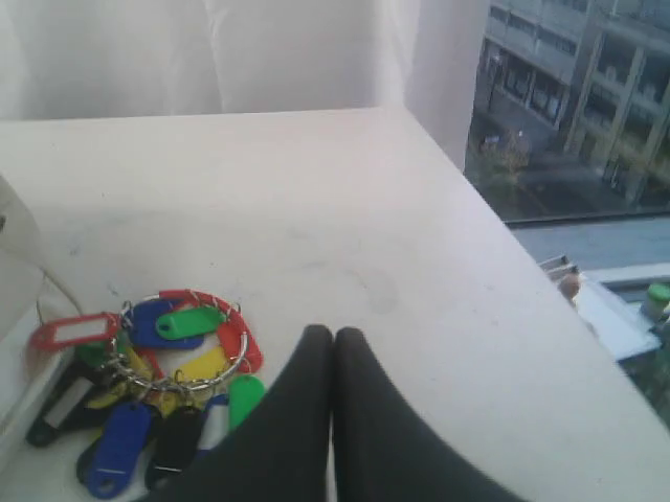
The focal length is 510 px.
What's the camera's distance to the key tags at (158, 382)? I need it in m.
0.314 m

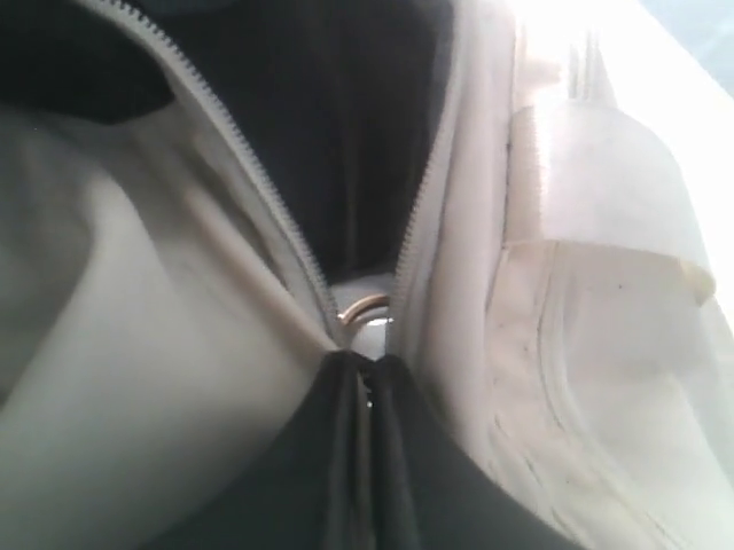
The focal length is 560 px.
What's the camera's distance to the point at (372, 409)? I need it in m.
0.104 m

